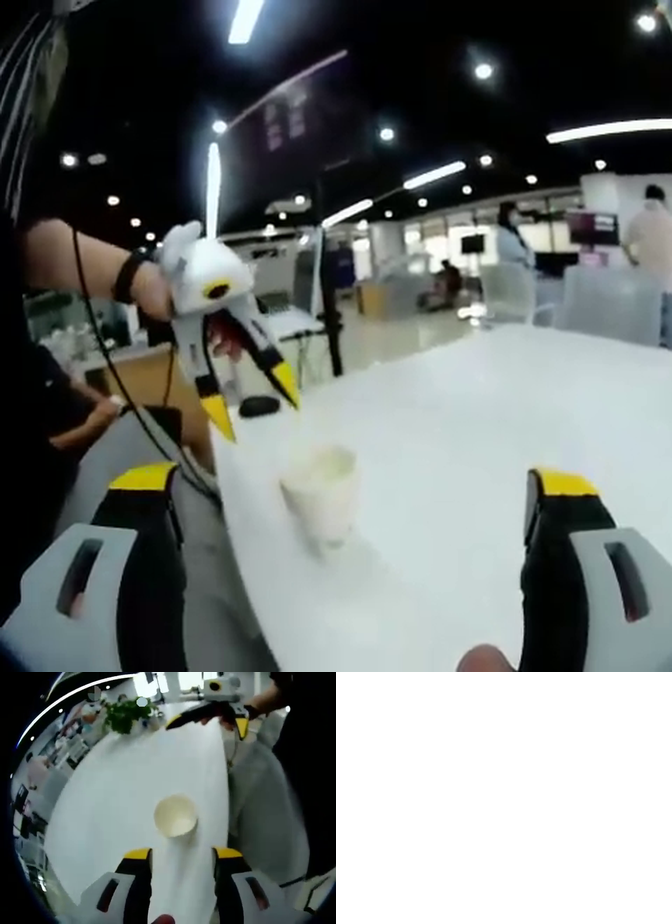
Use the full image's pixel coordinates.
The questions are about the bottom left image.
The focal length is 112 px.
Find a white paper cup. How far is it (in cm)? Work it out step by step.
Location: (176, 814)
Opposite edges: (154, 821), (195, 810)
Size in the image = sqrt((195 - 154)^2 + (821 - 810)^2) = 42 px
Physical size ≈ 7.0 cm
Distance from the camera = focal length * physical size / size in the image = 112 * 7.0 / 42 = 18.7 cm
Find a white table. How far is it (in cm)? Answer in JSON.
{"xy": [131, 777], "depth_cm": 41.6}
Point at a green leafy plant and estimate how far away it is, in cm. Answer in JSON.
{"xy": [126, 714], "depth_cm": 44.5}
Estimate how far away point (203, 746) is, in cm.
45.1
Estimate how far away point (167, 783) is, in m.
0.37
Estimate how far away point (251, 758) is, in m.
0.26
